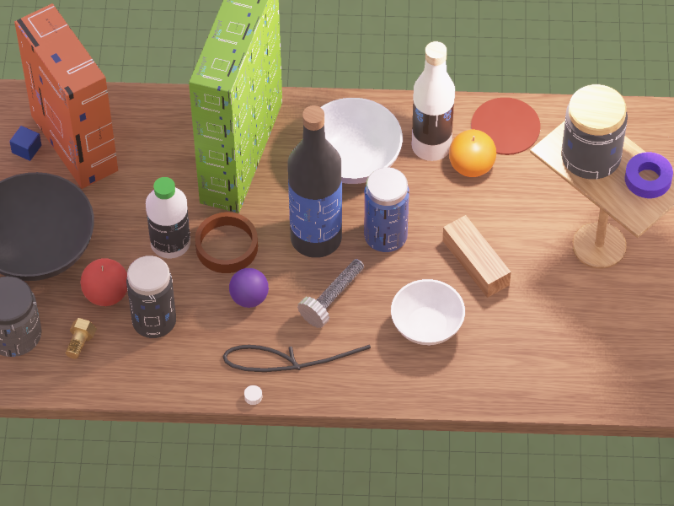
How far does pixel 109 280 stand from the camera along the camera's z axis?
11.622ft

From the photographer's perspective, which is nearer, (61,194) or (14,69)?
(61,194)

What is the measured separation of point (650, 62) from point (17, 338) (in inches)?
70.72

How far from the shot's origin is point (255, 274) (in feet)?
11.660

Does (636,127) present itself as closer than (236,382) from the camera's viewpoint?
No

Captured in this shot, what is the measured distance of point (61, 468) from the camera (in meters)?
4.381

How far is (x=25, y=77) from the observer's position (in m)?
3.684

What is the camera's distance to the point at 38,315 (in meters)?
3.522

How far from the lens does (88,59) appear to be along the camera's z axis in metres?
3.542

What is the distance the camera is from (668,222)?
366.5cm

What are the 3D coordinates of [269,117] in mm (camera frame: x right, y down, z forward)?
(-101, -202, 3717)

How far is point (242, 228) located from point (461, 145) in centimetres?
34.4

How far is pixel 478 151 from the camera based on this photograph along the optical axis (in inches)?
144.12

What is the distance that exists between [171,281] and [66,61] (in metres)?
0.352

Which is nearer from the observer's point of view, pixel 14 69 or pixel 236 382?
pixel 236 382

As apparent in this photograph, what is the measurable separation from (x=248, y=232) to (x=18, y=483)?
0.939 meters

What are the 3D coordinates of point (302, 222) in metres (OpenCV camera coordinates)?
(-0.049, -0.044, 3.563)

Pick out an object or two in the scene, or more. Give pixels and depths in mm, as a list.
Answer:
- bottle (315, 190): 3488 mm
